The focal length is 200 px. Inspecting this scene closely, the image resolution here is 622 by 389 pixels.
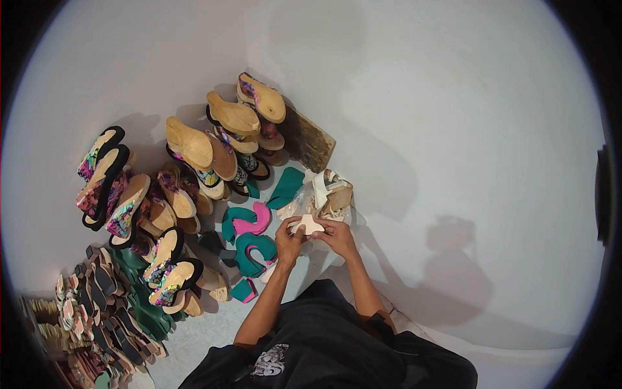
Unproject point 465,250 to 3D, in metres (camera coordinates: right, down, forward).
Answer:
(0.451, 0.156, 0.414)

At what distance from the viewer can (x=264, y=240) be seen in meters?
0.70

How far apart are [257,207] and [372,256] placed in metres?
0.67

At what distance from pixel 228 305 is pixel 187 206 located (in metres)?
0.38

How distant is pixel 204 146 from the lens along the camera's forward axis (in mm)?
452

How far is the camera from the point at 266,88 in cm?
52.8

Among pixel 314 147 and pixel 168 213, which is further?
pixel 314 147

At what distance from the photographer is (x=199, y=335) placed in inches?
21.65

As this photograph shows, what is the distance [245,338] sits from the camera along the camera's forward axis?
0.34 meters

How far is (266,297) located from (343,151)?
0.47 metres

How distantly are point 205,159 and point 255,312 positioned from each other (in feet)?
1.28

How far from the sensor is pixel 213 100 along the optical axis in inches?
19.90

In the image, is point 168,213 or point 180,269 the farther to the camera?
point 168,213

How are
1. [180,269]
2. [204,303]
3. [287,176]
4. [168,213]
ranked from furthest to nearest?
[287,176] > [204,303] > [168,213] > [180,269]

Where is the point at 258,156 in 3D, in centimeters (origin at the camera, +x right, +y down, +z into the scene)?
(-19.3, -16.0, 79.8)

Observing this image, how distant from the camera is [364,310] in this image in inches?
16.60

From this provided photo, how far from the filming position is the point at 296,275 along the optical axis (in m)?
0.68

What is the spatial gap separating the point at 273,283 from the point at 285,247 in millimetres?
98

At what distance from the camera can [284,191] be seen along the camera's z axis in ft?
2.56

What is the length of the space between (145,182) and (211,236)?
339 millimetres

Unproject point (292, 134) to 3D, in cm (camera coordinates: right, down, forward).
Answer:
(-5.2, -23.4, 75.0)

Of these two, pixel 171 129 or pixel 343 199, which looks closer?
pixel 171 129

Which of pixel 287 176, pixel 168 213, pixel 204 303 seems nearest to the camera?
pixel 168 213
